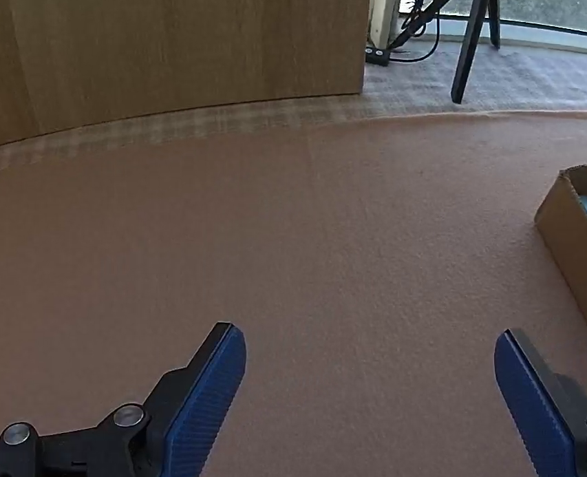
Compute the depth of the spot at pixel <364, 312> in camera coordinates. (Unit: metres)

It's roughly 0.302 m from the lens.

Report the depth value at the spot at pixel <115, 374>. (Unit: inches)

Roughly 10.8 in from the viewpoint.

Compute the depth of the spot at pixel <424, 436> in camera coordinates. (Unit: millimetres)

Roughly 246 mm.

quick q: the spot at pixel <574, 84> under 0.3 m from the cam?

no

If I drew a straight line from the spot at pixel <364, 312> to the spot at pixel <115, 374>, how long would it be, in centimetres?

Somewhere around 18.8 cm.

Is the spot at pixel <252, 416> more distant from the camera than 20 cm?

yes

